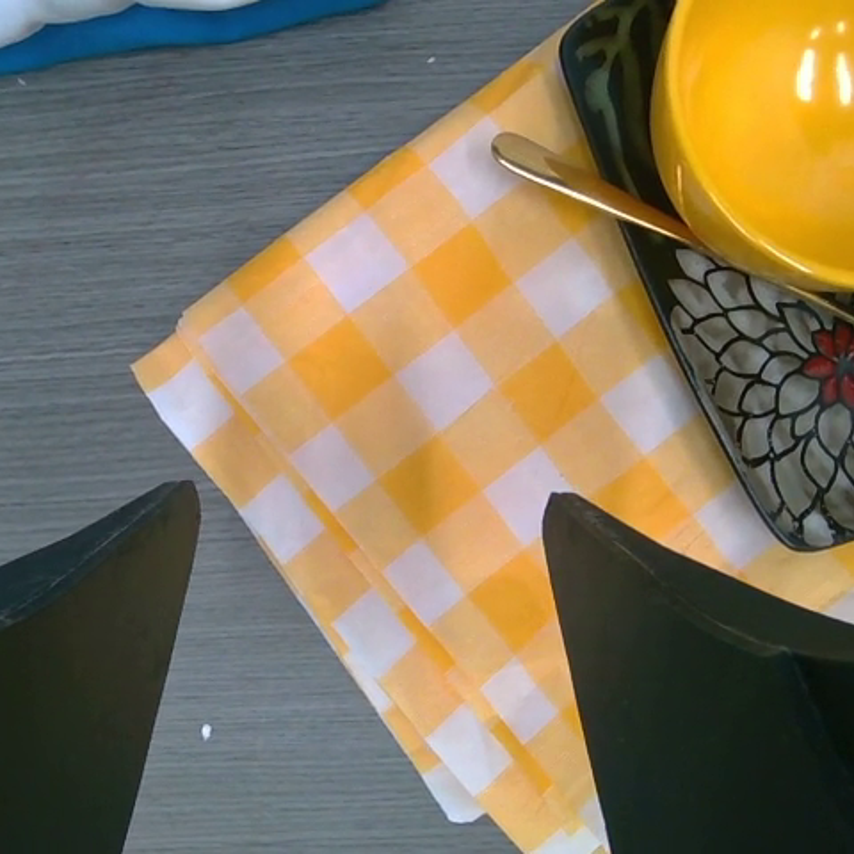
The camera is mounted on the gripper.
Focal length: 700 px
[request] Is the patterned dish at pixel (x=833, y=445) on the gripper's right or left side? Tell me briefly.
[reply] For the patterned dish, it's right.
[request] Estimate the left/right move needed to align the gripper with the cloth at pixel (x=438, y=356). In cm, please. Tell me briefly.
[reply] For the cloth at pixel (x=438, y=356): 2.2 centimeters right.
[request] How much further along its pointing direction must the tool tip go to reach the level of the cloth at pixel (x=438, y=356) in cm? Tell me briefly.
[reply] Around 8.7 centimeters forward.
[request] The patterned dish: how far in front of the fingers, along the direction the hand points in cm? Tell me briefly.
[reply] 6.0 centimeters.
